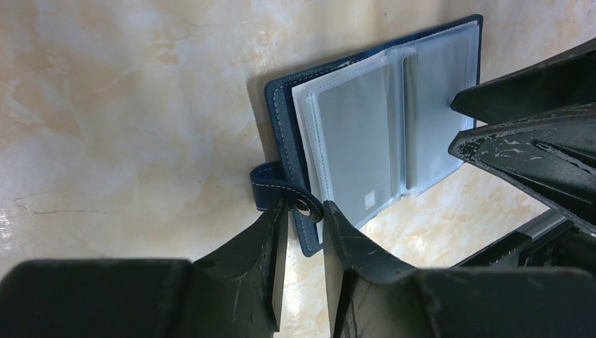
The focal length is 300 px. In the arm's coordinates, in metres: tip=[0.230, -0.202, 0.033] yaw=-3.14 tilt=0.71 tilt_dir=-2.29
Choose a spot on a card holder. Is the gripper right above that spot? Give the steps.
Card holder: pixel (367, 124)
Where the gripper would land: (302, 208)
Gap right in the image ≈ 0.043 m
Gap up in the image ≈ 0.036 m
Image right, in the arm's axes = (cos(yaw), sin(yaw)) = (cos(-3.14), sin(-3.14)) = (-1.000, -0.002)
Image up, in the arm's axes = (-sin(yaw), cos(yaw)) = (0.002, -1.000)
Move = gap right × image right + gap up × image up = 0.043 × (-1.000, -0.002) + 0.036 × (0.002, -1.000) = (-0.043, -0.036) m
Target = tip + move = (0.230, -0.202) + (-0.043, -0.036) = (0.187, -0.238) m
Distance to move = √((-0.043)² + (-0.036)²) = 0.056 m
Lined up (within 0.02 m)? 0.056 ≥ 0.02, so no
